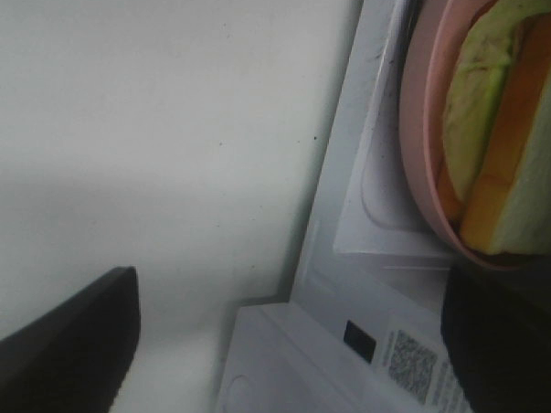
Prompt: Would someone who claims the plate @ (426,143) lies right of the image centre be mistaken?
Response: no

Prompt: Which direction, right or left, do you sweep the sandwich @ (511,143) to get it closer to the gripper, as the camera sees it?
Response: left

